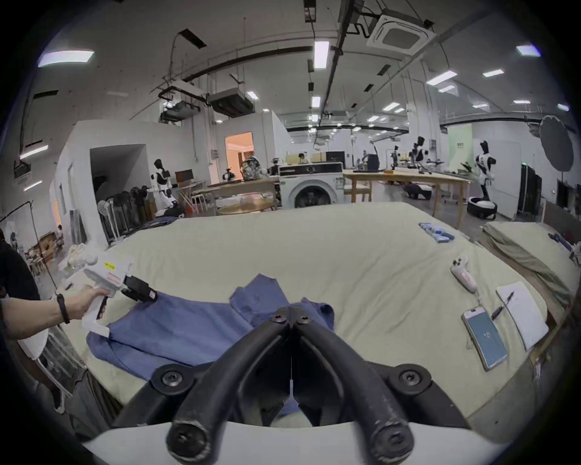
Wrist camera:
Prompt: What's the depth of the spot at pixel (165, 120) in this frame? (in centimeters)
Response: 411.0 cm

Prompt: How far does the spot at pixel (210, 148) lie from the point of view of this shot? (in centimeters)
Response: 558.9 cm

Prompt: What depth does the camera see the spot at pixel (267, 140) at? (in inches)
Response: 230.9 in

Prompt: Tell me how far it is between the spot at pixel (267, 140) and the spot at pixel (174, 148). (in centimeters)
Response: 342.4 cm

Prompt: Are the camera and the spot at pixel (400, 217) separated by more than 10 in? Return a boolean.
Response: true

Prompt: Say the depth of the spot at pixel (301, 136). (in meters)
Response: 7.718 m

